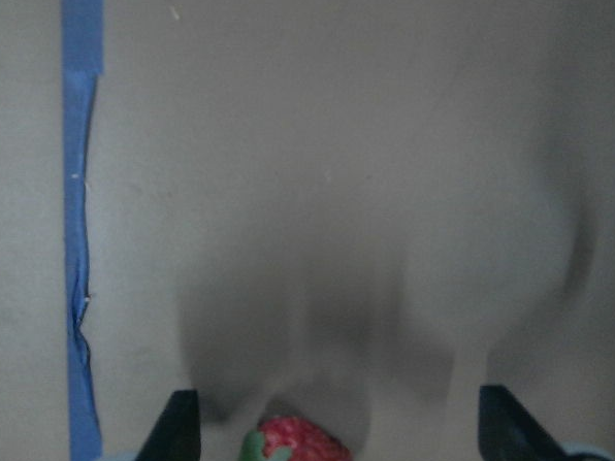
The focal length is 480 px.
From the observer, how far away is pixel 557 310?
149 millimetres

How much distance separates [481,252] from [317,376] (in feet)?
0.20

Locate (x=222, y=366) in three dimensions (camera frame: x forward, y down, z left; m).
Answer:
(0.146, 0.041, 0.026)

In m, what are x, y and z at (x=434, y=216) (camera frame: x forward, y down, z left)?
(0.137, -0.004, -0.036)

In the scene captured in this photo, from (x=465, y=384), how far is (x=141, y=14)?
0.465ft

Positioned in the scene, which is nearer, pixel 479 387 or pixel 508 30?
pixel 508 30

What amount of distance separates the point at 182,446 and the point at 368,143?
0.311ft

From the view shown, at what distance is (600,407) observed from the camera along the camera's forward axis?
16.0cm

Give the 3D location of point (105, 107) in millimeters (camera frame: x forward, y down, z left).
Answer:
(122, -32, 52)

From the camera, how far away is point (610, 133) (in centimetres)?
13.4

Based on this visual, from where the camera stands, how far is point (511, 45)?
12.6 cm

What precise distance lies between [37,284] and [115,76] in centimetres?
6.2

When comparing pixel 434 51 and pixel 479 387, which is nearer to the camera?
pixel 434 51

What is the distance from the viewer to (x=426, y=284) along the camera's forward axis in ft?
0.47

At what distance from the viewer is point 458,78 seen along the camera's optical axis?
0.13m

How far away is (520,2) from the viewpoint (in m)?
0.12

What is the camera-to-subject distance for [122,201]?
0.13m

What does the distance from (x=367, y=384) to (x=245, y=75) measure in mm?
99

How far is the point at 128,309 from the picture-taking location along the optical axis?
0.453 feet

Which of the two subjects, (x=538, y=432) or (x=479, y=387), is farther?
(x=479, y=387)

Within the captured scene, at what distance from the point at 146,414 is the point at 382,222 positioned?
93mm
